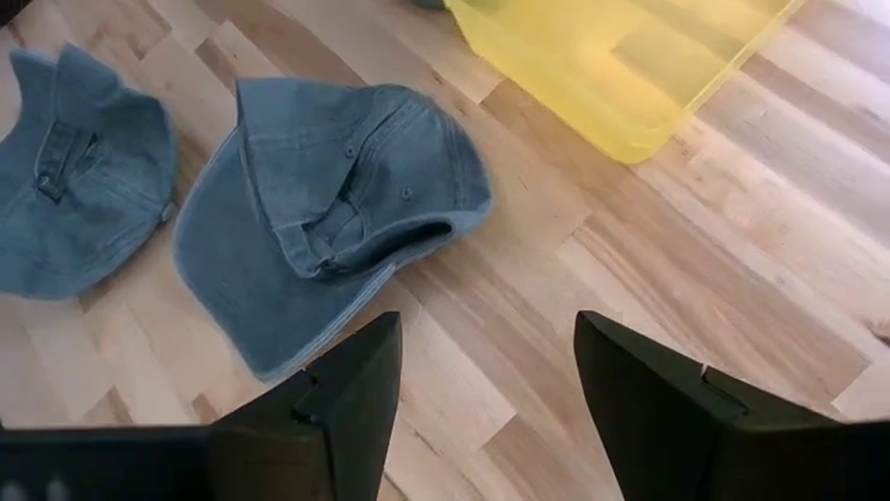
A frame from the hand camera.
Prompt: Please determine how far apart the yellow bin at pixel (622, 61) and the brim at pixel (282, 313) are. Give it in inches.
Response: roughly 12.0 in

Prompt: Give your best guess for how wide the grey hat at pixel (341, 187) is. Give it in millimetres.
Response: About 225 mm across.

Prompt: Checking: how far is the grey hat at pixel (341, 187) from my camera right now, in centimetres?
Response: Somewhere near 33.2 cm.

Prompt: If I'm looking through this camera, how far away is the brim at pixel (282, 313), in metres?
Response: Its depth is about 0.320 m.

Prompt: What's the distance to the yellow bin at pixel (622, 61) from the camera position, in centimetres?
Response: Estimated at 32.4 cm.

